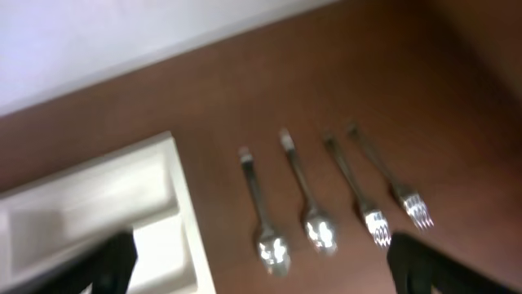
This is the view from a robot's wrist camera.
- fingertips past the thin metal utensil located at [409, 198] after moving the gripper 0.4 metres forward? Write 1 for yes and 0 for no.
- 1
- If the gripper stays put, must the thin metal utensil located at [409, 198] move to the right to align with it? Write 1 for yes and 0 for no.
- 0
- How should the gripper move laterally to back off from the spoon located at [318, 224]: to the right or to the left?
- left
